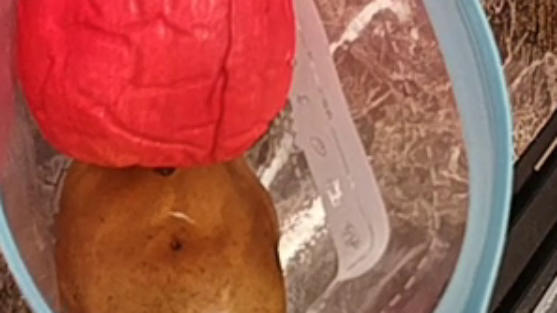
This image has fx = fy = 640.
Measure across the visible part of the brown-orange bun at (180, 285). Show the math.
True size ≈ 5.4 cm
Edges: (59, 289), (284, 282)
Size in pixels = √((284 − 59)² + (289 − 282)²) = 225 px
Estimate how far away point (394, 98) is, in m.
0.248
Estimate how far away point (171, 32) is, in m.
0.113
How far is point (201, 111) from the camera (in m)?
0.121
